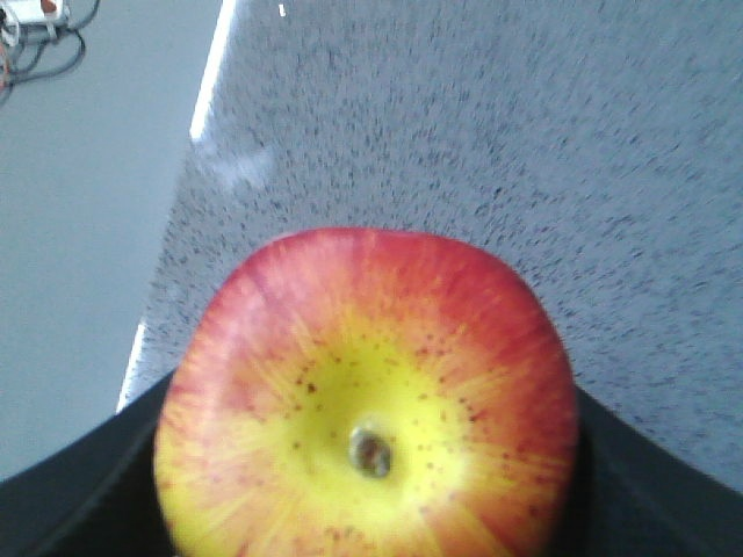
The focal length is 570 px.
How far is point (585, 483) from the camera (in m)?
0.082
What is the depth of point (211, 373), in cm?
8.0
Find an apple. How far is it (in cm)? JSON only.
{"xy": [369, 400], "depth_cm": 8.0}
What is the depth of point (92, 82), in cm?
145.3
